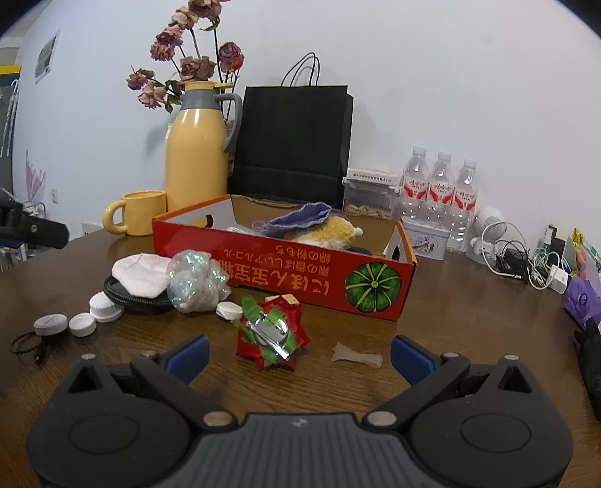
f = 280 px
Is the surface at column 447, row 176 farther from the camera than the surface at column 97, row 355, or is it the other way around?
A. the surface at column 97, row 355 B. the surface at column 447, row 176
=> B.
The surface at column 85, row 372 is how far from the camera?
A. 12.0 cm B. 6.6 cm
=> B.
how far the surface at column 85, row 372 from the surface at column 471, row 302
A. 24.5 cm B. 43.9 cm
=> B.
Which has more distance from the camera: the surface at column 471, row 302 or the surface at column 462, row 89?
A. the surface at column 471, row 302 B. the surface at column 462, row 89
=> B.
